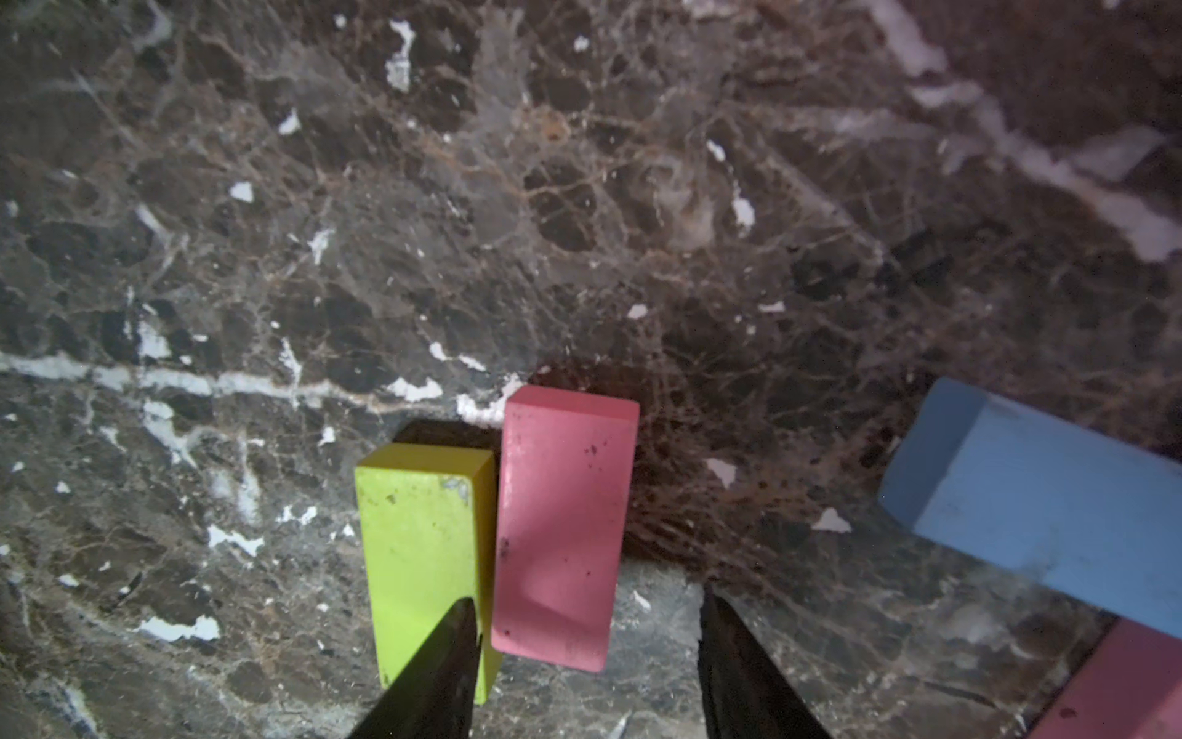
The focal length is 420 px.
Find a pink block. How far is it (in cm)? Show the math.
Position in the image: (568, 442)
Opposite edges: (498, 519), (621, 536)
Apparent span = √((621 - 498)² + (536 - 519)²) = 124 px
True span ≈ 2.8 cm
Distance from the camera = focal length × true span / apparent span = 420 × 2.8 / 124 = 9.5 cm
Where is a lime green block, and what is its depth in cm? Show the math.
Position in the image: (425, 488)
Opposite edges: (368, 575), (493, 571)
Apparent span = √((493 - 368)² + (575 - 571)²) = 125 px
True span ≈ 3.1 cm
Distance from the camera = focal length × true span / apparent span = 420 × 3.1 / 125 = 10.4 cm
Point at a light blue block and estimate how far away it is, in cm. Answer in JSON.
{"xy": [1003, 483], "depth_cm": 7.7}
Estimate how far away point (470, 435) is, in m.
0.107
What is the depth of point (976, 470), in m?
0.077
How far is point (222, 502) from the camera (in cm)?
12.2
